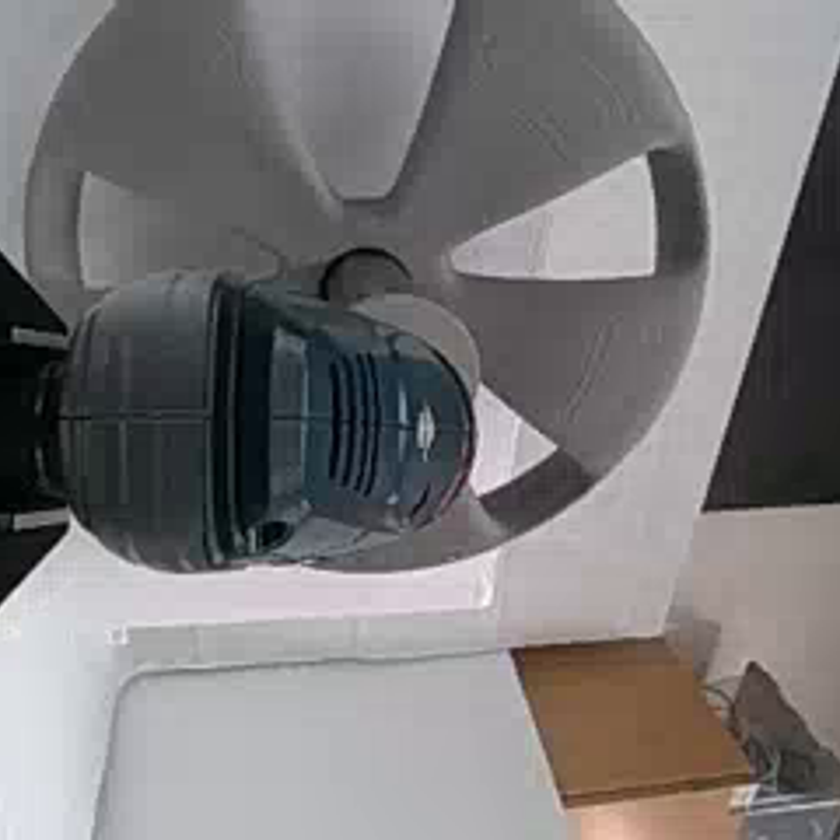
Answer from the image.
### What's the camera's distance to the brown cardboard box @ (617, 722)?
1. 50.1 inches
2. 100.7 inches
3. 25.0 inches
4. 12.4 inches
1

